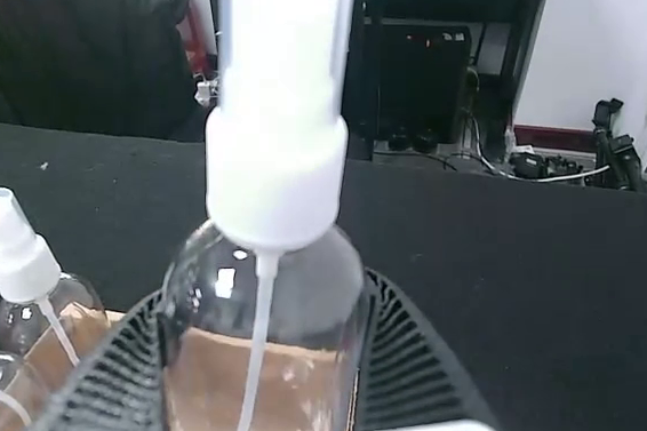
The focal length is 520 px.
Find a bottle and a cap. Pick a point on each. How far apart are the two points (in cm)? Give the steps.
Bottle: at (266, 306), depth ≈ 9.9 cm
Cap: at (277, 129), depth ≈ 8.1 cm
Difference across the image ≈ 3.2 cm
Depth difference = 9.9 - 8.1 = 1.8 cm
Straight-line distance = √(difference across the image² + depth difference²) = √(3.2² + 1.8²) = 3.7 cm
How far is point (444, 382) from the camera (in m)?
0.088
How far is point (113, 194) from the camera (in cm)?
39.6
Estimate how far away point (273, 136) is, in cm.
8.2
